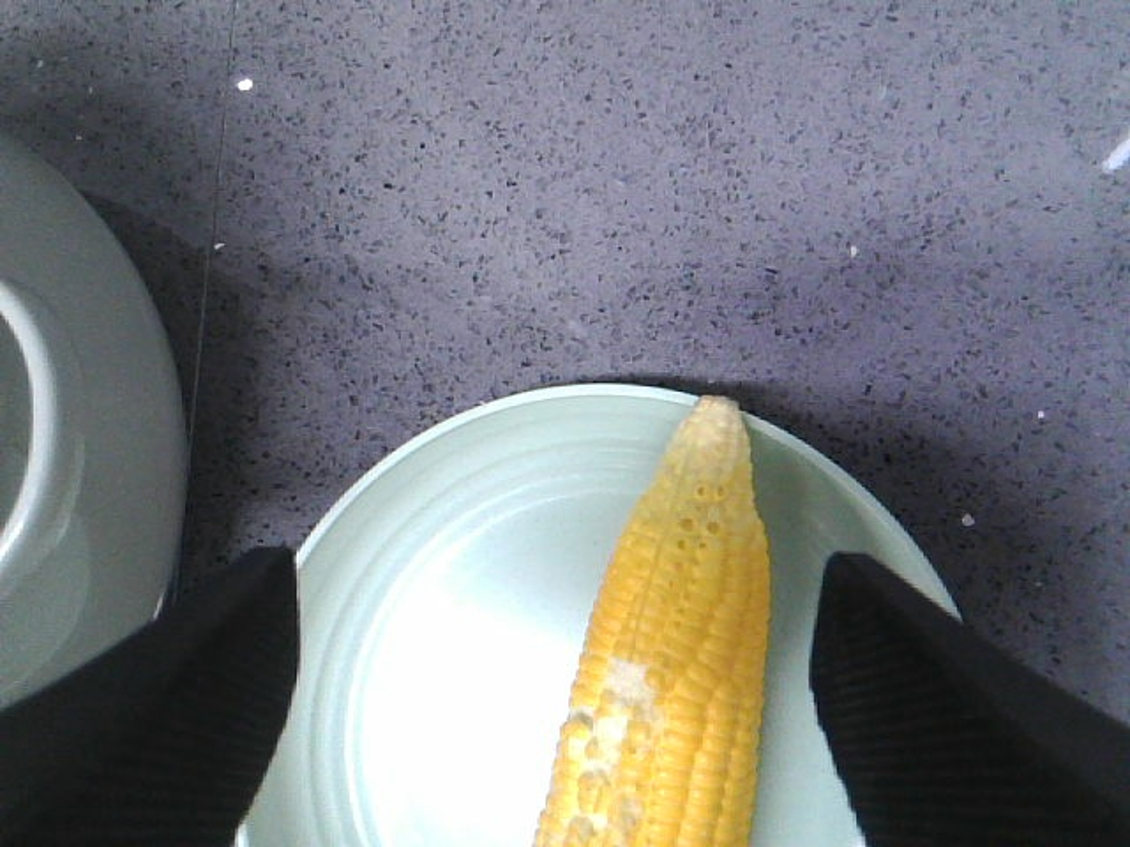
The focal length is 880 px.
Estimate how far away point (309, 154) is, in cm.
28.0
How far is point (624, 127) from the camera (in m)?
0.268
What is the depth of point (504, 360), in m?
0.260
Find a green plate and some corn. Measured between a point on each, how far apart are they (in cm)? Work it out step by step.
Green plate: at (452, 572), depth ≈ 24.5 cm
Corn: at (657, 749), depth ≈ 18.4 cm
Difference across the image ≈ 5.6 cm
Depth difference = 24.5 − 18.4 = 6.1 cm
Distance = √(difference across the image² + depth difference²) = √(5.6² + 6.1²) = 8.3 cm
